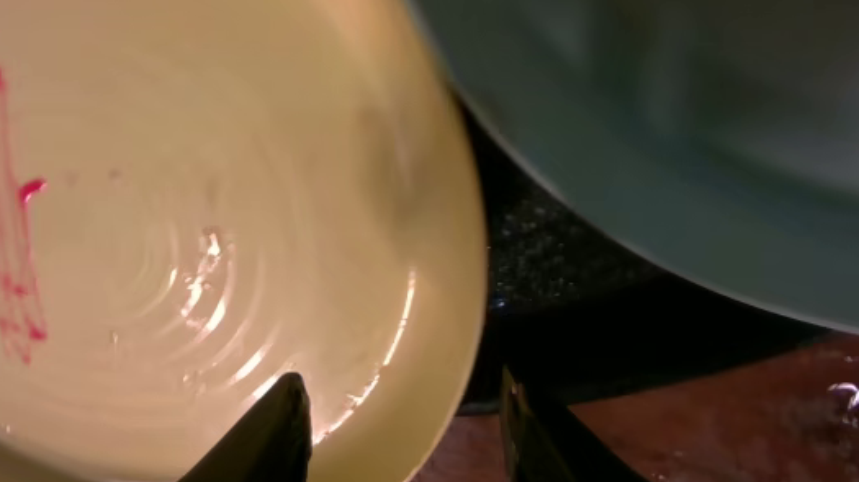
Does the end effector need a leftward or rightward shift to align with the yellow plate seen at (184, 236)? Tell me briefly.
Left!

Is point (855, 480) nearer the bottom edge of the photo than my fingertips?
Yep.

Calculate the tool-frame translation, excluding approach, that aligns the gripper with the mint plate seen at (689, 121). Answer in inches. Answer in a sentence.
The offset is 2.3 inches to the right and 1.8 inches up.

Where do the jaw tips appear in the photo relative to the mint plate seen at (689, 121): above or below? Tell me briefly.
The jaw tips appear below the mint plate seen at (689, 121) in the photo.

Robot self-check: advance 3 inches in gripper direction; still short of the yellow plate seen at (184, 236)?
Nope

